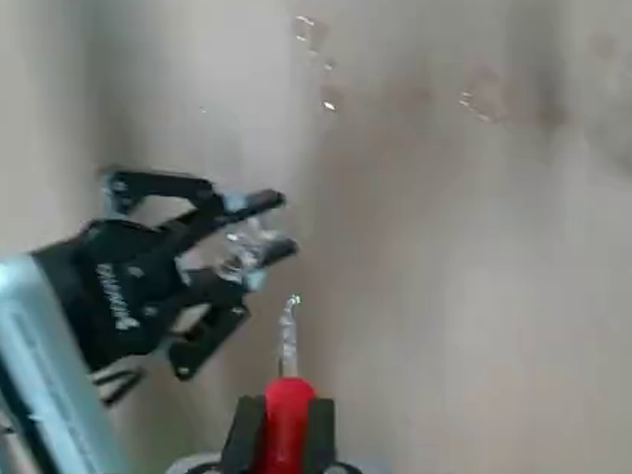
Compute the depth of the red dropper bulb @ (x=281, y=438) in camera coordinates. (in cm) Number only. 14.3
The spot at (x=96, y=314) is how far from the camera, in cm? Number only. 31.1
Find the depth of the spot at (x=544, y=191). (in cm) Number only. 41.6
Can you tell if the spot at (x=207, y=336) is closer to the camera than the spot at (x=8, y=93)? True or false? true
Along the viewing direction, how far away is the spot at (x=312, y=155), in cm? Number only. 48.2
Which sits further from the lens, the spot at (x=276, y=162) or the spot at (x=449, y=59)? spot at (x=276, y=162)
